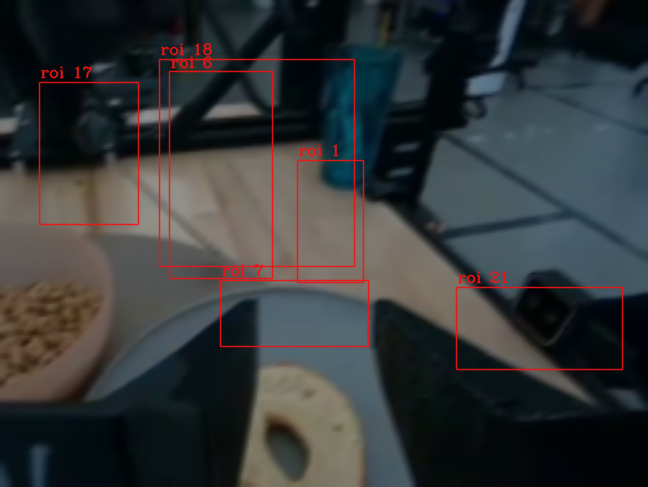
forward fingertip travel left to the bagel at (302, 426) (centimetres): 11.4
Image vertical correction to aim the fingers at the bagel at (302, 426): down
